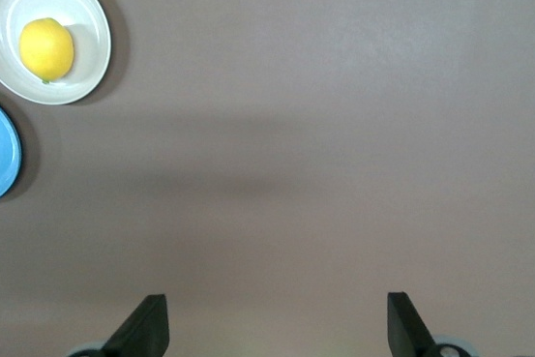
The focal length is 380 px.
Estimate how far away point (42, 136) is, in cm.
59.5
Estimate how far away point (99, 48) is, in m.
0.55
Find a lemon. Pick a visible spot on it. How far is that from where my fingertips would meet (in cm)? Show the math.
Where the fingertips would meet: at (278, 298), depth ≈ 16.4 cm
Lemon: at (45, 44), depth ≈ 50.3 cm
Forward = object depth - fingertip depth = 50.3 - 16.4 = 33.9 cm
Right of the fingertips ≈ -33.8 cm
Down from the fingertips ≈ -22.0 cm
Total distance = √(forward² + right² + down²) = √(33.9² + (-33.8)² + (-22.0)²) = 52.7 cm
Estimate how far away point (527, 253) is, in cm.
61.2
